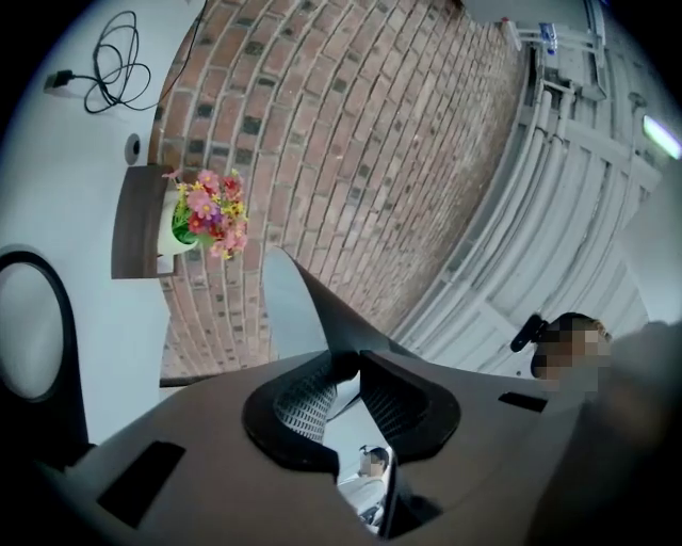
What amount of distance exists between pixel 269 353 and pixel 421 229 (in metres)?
1.088

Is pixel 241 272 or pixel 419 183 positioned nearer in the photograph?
pixel 241 272

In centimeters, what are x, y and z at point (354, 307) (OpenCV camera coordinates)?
(5.0, 20.6, 94.6)

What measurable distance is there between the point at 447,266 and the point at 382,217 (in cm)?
114.1

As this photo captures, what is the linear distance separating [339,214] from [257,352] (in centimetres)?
79.3

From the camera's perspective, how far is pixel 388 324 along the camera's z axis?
1.477 meters

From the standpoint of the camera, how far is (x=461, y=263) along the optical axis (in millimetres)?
1178

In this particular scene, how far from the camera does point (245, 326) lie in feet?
1.975

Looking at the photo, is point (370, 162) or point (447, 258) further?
point (447, 258)

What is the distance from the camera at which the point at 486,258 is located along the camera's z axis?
102.4 centimetres

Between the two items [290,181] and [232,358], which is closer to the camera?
[290,181]

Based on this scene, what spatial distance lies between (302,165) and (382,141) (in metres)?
0.273

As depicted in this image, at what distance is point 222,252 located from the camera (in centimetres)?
24.0

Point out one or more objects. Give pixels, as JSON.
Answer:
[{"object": "cone shade", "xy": [292, 310]}]

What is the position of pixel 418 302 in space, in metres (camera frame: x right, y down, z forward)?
(0.743, 0.301, 1.564)

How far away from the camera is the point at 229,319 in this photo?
538 mm

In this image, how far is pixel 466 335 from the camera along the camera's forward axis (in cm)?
142.8

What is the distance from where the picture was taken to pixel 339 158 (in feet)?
1.325
